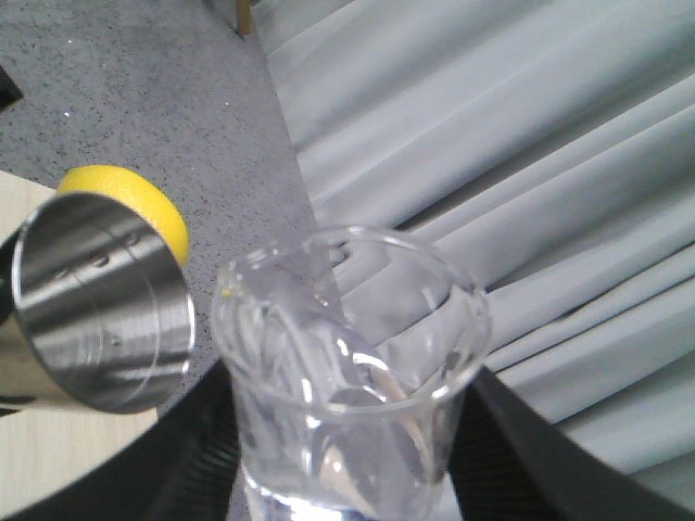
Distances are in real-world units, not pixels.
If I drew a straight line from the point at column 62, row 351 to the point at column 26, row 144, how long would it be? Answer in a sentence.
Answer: The point at column 62, row 351 and the point at column 26, row 144 are 11.9 inches apart.
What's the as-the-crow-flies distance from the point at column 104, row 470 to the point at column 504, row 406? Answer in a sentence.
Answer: From the point at column 104, row 470 to the point at column 504, row 406 it is 2.4 inches.
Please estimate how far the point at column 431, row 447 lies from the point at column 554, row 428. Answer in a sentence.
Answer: The estimated distance from the point at column 554, row 428 to the point at column 431, row 447 is 0.8 inches.
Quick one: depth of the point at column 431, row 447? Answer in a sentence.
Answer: The distance from the camera to the point at column 431, row 447 is 3.7 inches.
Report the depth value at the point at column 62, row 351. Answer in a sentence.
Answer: The distance between the lens and the point at column 62, row 351 is 4.6 inches.
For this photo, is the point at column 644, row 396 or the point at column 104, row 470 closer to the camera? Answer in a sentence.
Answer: Of the point at column 644, row 396 and the point at column 104, row 470, the lower depth value goes to the point at column 104, row 470.
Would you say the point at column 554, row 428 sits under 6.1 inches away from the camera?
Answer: yes
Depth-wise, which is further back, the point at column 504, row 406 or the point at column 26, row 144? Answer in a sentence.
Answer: Seen from the camera, of the point at column 504, row 406 and the point at column 26, row 144 the further one is the point at column 26, row 144.
